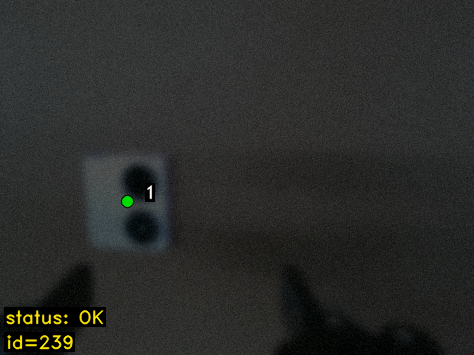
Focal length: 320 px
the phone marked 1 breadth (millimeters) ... 79
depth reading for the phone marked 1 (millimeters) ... 283
